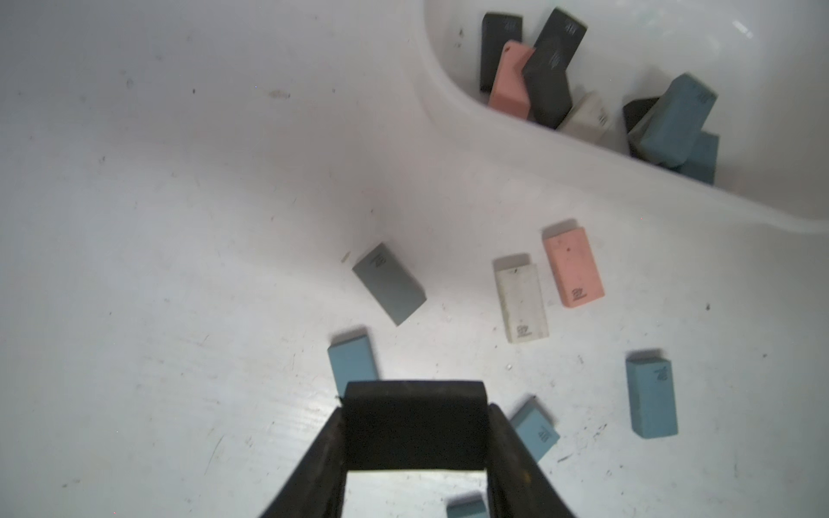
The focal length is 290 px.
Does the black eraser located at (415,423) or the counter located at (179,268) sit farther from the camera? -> the counter
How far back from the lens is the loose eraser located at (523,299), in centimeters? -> 18.3 centimeters
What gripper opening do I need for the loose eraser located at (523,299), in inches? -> 1.0 inches
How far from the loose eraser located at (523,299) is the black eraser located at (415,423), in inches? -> 4.8 inches
